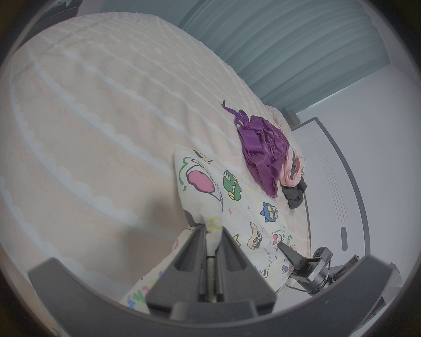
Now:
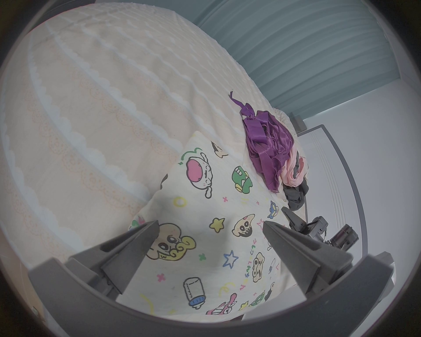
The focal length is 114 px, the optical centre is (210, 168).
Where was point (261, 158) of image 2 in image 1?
[258, 168]
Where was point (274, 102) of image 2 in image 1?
[266, 99]
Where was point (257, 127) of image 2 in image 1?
[252, 137]
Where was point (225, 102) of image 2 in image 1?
[218, 114]
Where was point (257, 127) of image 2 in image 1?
[252, 138]
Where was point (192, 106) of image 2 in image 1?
[188, 128]
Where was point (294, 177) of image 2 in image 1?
[291, 178]
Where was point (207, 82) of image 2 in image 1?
[198, 95]
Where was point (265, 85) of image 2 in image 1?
[255, 83]
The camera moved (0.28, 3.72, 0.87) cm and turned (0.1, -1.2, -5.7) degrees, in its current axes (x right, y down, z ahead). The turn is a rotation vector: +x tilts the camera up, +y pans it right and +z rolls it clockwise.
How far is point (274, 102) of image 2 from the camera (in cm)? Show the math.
In image 1: (266, 99)
Lens distortion: too large to triangulate
Estimated depth ~ 126.4 cm
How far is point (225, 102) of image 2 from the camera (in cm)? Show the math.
In image 1: (218, 114)
Lens distortion: too large to triangulate
Estimated depth ~ 28.4 cm
